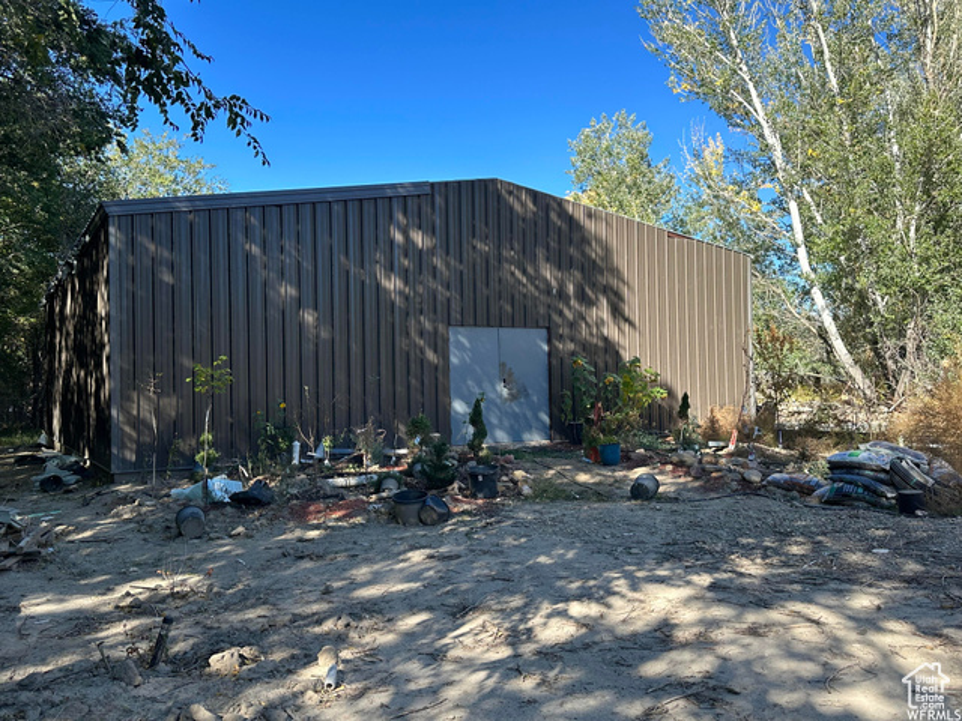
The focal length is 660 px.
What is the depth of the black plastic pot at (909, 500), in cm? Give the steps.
Edge pixels: (896, 502), (926, 502)
Physical size ≈ 30.1 cm
Size in the image = 926 − 896 = 30 px
Depth = focal length × physical size ÷ size in the image = 660 × 30.1 ÷ 30 = 662.2 cm
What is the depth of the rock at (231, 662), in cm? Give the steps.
Edge pixels: (208, 670), (260, 651)
Physical size ≈ 29.2 cm
Size in the image = √((260 − 208)² + (670 − 651)²) = 55 px
Depth = focal length × physical size ÷ size in the image = 660 × 29.2 ÷ 55 = 350.4 cm
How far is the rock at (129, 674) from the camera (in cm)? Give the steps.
Edge pixels: (113, 675), (141, 675)
Physical size ≈ 14.3 cm
Size in the image = 141 − 113 = 28 px
Depth = focal length × physical size ÷ size in the image = 660 × 14.3 ÷ 28 = 337.1 cm
